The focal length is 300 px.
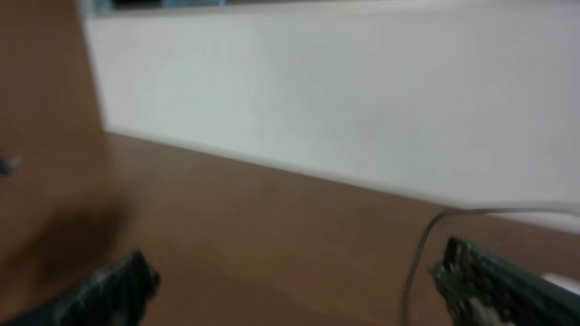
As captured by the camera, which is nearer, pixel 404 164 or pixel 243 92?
pixel 404 164

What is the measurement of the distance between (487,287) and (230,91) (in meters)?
0.71

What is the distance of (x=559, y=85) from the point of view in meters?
0.44

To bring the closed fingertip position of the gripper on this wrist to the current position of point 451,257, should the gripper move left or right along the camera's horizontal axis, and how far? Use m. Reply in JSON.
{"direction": "right", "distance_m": 0.050}

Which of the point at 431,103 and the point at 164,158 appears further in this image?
the point at 164,158

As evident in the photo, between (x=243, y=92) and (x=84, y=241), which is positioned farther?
(x=243, y=92)

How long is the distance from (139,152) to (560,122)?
882 millimetres

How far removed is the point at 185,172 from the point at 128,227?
212mm

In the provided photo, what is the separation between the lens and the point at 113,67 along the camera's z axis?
891 mm

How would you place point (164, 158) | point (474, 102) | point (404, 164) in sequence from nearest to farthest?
point (474, 102)
point (404, 164)
point (164, 158)

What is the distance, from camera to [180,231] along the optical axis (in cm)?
46.8

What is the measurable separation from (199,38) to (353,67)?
0.39m

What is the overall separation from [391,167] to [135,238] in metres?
0.48

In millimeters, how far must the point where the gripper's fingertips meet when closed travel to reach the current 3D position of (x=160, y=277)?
347

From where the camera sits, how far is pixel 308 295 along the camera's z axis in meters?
0.35

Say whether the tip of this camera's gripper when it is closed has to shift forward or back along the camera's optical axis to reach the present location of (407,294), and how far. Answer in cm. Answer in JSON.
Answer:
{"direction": "forward", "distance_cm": 26.1}

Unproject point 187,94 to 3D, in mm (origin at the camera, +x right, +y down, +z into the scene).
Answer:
(-270, -181, 792)

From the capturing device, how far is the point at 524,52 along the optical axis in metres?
0.45

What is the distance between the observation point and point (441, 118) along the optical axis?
20.77 inches

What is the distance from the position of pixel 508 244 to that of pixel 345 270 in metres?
0.26

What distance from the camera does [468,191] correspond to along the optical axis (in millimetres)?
547

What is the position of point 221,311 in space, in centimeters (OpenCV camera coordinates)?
(-7.5, 17.0, 33.3)

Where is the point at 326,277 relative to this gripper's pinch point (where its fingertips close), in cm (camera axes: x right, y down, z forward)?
(5.1, 11.6, 28.6)

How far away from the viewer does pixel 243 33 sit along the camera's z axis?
2.150 ft

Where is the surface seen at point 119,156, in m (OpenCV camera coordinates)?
(-0.436, -0.014, 0.758)

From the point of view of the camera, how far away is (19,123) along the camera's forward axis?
2.617ft

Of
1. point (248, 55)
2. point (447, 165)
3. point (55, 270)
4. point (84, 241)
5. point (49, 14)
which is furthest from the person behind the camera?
point (49, 14)
